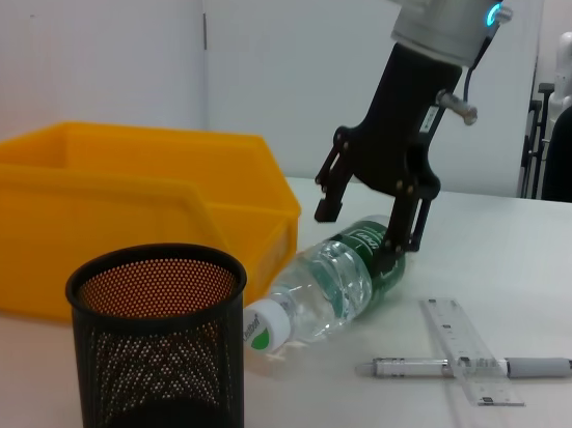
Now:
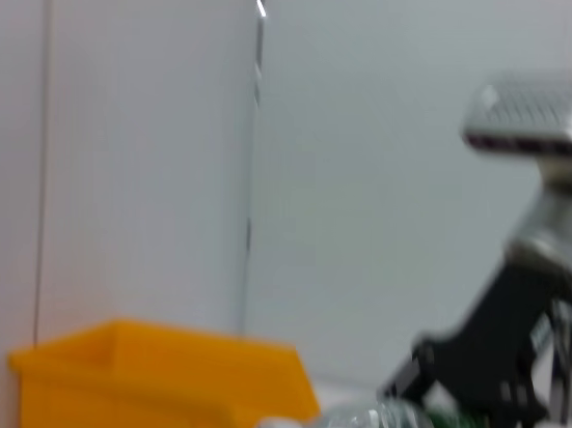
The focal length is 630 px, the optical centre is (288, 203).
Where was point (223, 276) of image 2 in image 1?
[193, 111]
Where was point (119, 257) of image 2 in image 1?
[77, 89]
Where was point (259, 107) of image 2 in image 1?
out of view
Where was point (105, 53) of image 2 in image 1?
out of view
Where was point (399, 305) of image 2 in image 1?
hidden
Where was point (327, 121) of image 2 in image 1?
out of view
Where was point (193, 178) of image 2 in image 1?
[150, 1]
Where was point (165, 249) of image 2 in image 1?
[127, 81]
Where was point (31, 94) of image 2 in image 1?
out of view
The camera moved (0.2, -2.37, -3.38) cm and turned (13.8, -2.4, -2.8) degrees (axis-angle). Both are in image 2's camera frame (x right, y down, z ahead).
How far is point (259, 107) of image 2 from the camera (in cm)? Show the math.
Match in image 1: out of view, so can't triangulate
Depth: about 85.6 cm
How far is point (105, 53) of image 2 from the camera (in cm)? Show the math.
Match in image 1: out of view, so can't triangulate
Depth: about 57.0 cm
